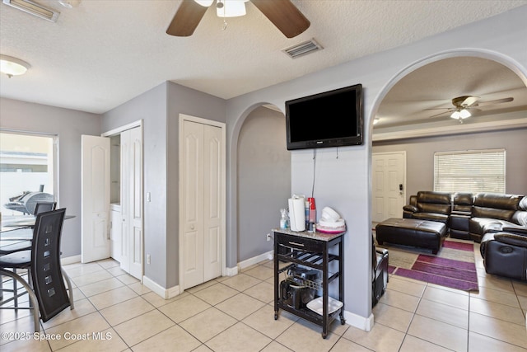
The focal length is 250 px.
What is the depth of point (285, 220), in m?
2.574
